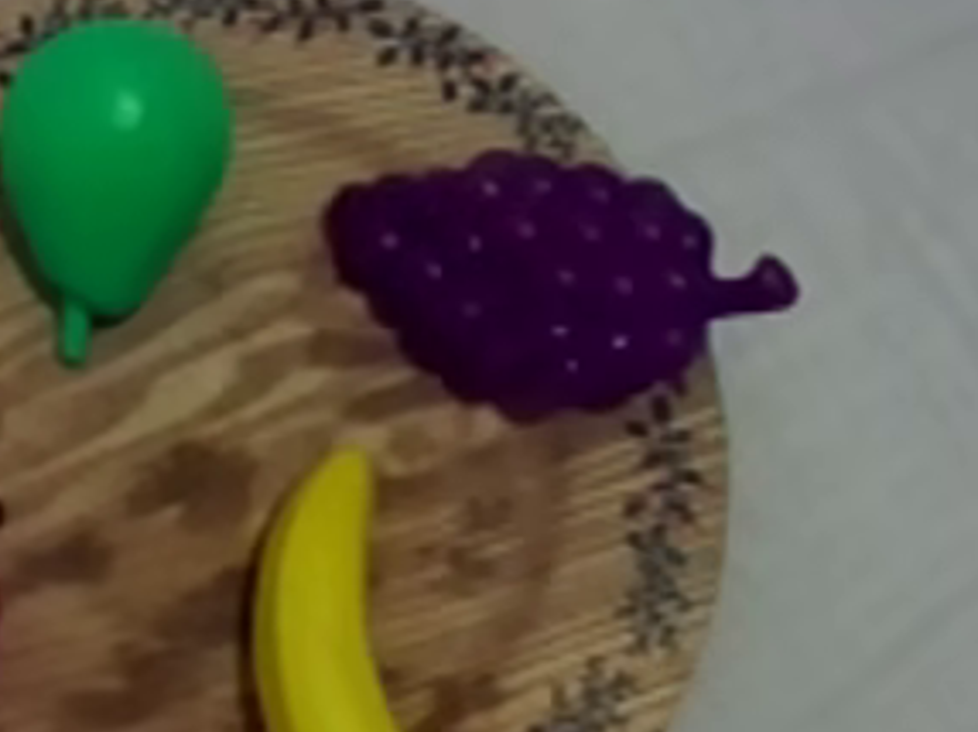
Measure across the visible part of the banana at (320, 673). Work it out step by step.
Physical size ≈ 3.4 cm
Edge pixels: (255, 685), (376, 664)
Size in pixels = √((376 − 255)² + (685 − 664)²) = 123 px
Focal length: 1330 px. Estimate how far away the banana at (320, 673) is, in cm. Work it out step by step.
Depth = focal length × physical size / size in pixels = 1330 × 3.4 / 123 = 36.8 cm
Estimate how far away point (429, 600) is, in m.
0.400
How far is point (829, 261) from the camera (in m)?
0.460
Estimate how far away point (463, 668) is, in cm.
39.5
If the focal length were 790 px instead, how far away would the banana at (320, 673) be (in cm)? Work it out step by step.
Depth = focal length × physical size / size in pixels = 790 × 3.4 / 123 = 21.8 cm
